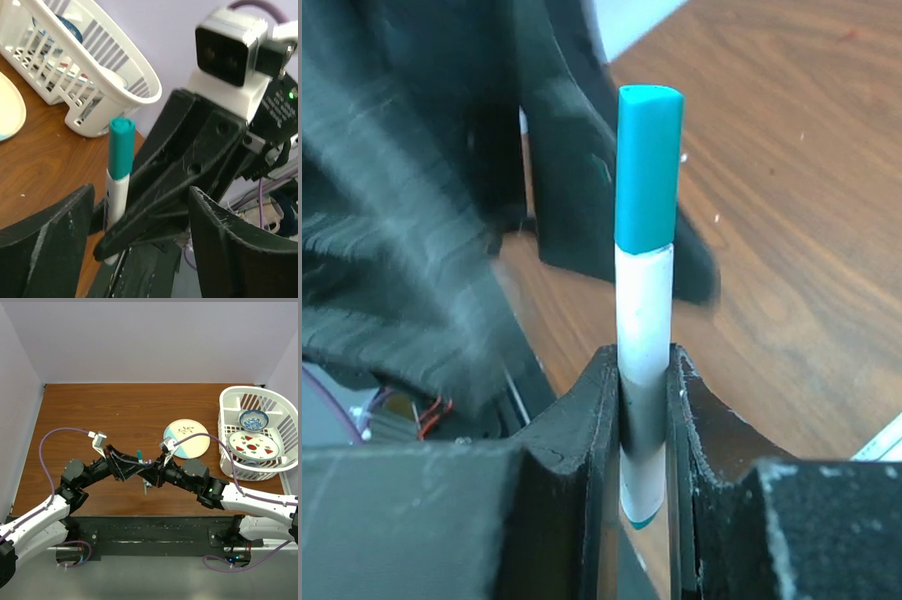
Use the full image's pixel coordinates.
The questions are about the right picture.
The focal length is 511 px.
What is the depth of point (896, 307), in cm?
33.1
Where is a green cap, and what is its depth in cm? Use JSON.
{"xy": [648, 167], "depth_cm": 9.3}
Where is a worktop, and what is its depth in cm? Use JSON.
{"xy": [845, 173], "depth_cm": 39.9}
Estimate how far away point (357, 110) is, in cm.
9.8
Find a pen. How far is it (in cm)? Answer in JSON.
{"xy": [645, 303], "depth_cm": 10.6}
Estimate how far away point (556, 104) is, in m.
0.14
